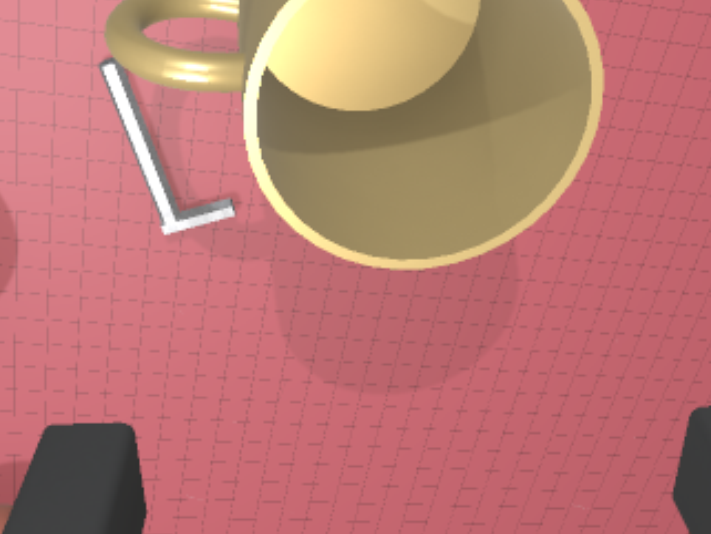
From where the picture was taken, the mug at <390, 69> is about 30.1 cm away.
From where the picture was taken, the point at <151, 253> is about 33.4 cm away.
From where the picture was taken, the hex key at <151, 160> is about 30.5 cm away.
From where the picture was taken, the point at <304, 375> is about 38.0 cm away.
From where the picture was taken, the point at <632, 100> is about 32.7 cm away.
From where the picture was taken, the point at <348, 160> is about 27.1 cm away.
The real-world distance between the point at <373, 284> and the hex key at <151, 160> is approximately 10.7 cm.
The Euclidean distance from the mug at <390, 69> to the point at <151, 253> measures 11.9 cm.
